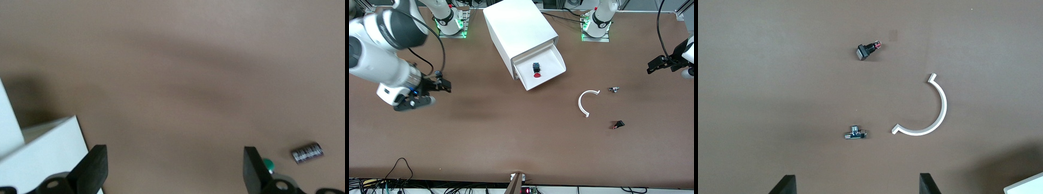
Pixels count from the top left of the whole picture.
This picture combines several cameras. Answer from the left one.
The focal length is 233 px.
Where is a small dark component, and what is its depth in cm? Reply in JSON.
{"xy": [307, 152], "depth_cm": 50.8}
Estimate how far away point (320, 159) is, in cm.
53.0
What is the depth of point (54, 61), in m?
0.559
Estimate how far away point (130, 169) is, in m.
0.592
